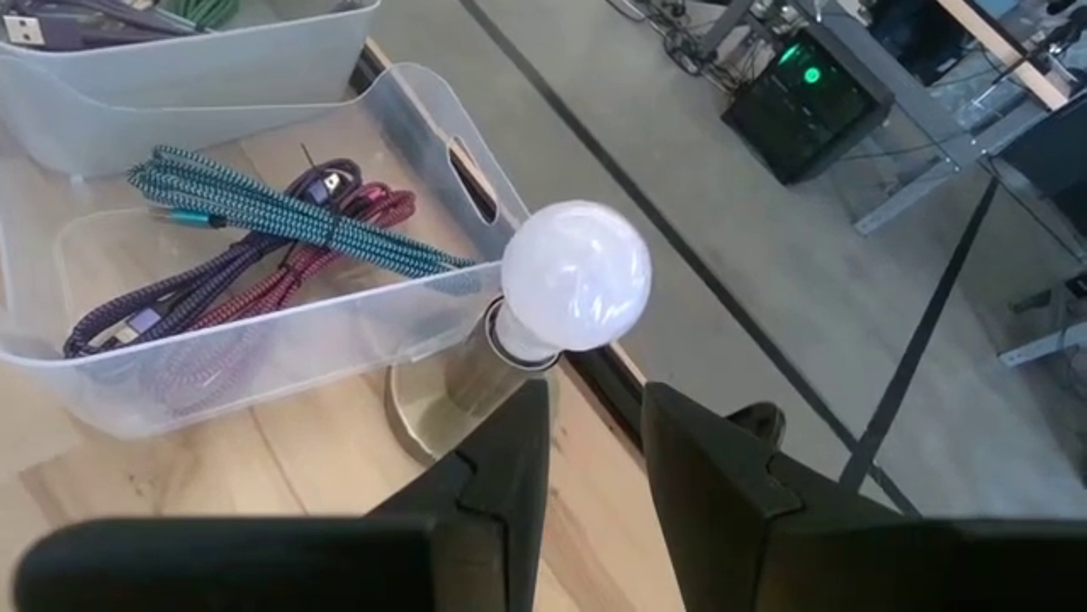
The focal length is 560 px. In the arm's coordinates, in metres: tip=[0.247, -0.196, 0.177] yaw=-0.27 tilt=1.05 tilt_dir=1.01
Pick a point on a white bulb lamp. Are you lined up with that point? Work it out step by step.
White bulb lamp: pixel (568, 306)
Going straight down, the gripper lands at: (380, 570)
Error right in the image ≈ 0.025 m
Error up in the image ≈ 0.069 m
Image right, in the arm's axes = (cos(yaw), sin(yaw)) = (cos(-0.27), sin(-0.27)) = (0.964, -0.267)
Image up, in the arm's axes = (-sin(yaw), cos(yaw)) = (0.267, 0.964)
Move = error right × image right + error up × image up = 0.025 × (0.964, -0.267) + 0.069 × (0.267, 0.964) = (0.043, 0.060) m
Goal = tip + move = (0.247, -0.196) + (0.043, 0.060) = (0.290, -0.136) m
Length of the move = √(0.043² + 0.060²) = 0.074 m
Lined up (within 0.02 m)? 0.074 ≥ 0.02, so no
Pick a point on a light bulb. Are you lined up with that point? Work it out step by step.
Light bulb: pixel (574, 260)
Going straight down, the gripper lands at: (380, 570)
Error right in the image ≈ 0.023 m
Error up in the image ≈ 0.082 m
Image right, in the arm's axes = (cos(yaw), sin(yaw)) = (cos(-0.27), sin(-0.27)) = (0.964, -0.267)
Image up, in the arm's axes = (-sin(yaw), cos(yaw)) = (0.267, 0.964)
Move = error right × image right + error up × image up = 0.023 × (0.964, -0.267) + 0.082 × (0.267, 0.964) = (0.044, 0.073) m
Goal = tip + move = (0.247, -0.196) + (0.044, 0.073) = (0.291, -0.123) m
Length of the move = √(0.044² + 0.073²) = 0.085 m
Lined up (within 0.02 m)? 0.085 ≥ 0.02, so no
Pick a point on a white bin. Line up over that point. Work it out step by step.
White bin: pixel (89, 249)
Going straight down, the gripper lands at: (380, 570)
Error right in the image ≈ -0.162 m
Error up in the image ≈ 0.124 m
Image right, in the arm's axes = (cos(yaw), sin(yaw)) = (cos(-0.27), sin(-0.27)) = (0.964, -0.267)
Image up, in the arm's axes = (-sin(yaw), cos(yaw)) = (0.267, 0.964)
Move = error right × image right + error up × image up = -0.162 × (0.964, -0.267) + 0.124 × (0.267, 0.964) = (-0.123, 0.163) m
Goal = tip + move = (0.247, -0.196) + (-0.123, 0.163) = (0.124, -0.033) m
Length of the move = √((-0.123)² + 0.163²) = 0.204 m
Lined up to begin with (within 0.02 m)? 0.204 ≥ 0.02, so no
